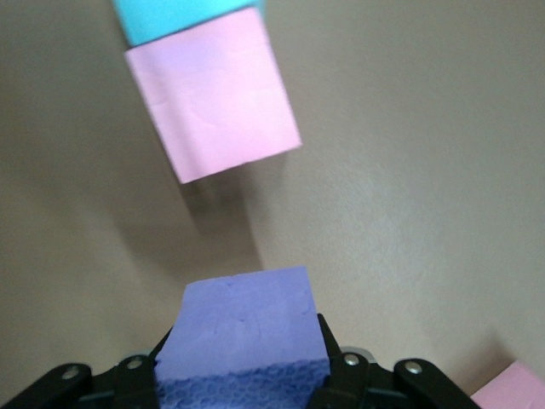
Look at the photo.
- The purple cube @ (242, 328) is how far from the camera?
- approximately 11.9 centimeters
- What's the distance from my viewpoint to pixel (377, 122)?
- approximately 20.8 centimeters
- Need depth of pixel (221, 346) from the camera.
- approximately 11.1 centimeters
